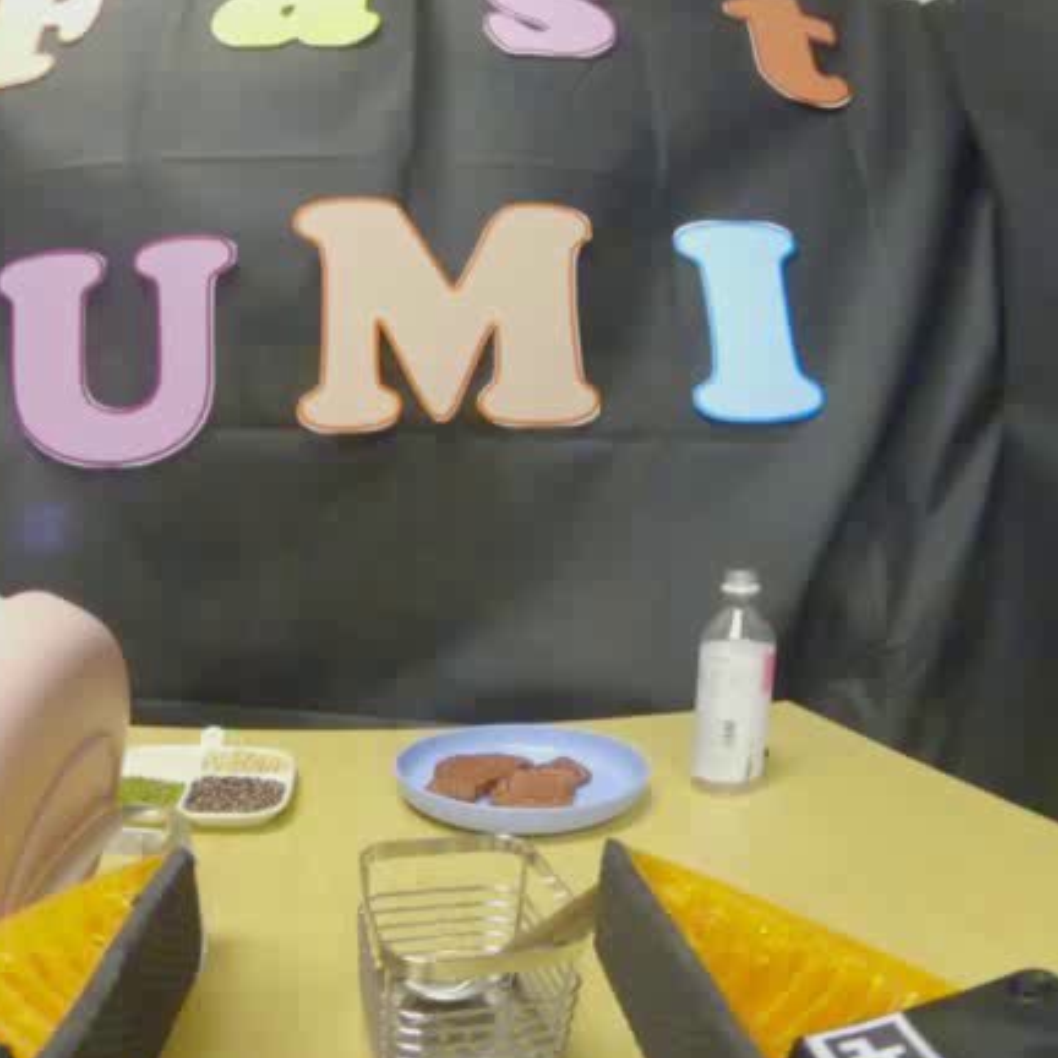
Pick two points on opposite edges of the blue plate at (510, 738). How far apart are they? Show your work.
Real span ≈ 20.4 cm
Edge pixels: (397, 780), (647, 780)
Span in pixels = 647 - 397 = 250 px
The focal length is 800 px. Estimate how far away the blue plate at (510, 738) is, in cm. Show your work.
Depth = focal length * real span / span in pixels = 800 * 20.4 / 250 = 65.3 cm
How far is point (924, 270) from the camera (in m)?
0.909
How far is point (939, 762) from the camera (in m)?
0.962
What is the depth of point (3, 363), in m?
0.885
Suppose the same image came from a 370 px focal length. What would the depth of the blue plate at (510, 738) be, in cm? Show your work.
Depth = focal length * real span / span in pixels = 370 * 20.4 / 250 = 30.2 cm
